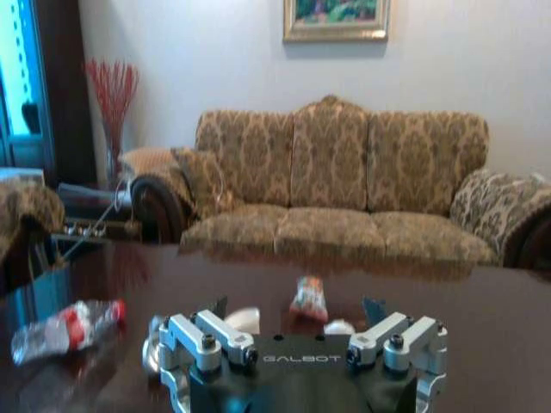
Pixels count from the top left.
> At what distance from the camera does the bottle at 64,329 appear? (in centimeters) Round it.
Approximately 53 cm.
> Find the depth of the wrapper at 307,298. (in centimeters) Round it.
Approximately 66 cm.
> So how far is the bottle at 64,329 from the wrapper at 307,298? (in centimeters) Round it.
Approximately 50 cm.
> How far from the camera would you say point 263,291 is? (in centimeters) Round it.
Approximately 78 cm.
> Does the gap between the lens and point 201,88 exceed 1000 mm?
Yep.
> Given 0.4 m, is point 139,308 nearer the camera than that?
Nope.
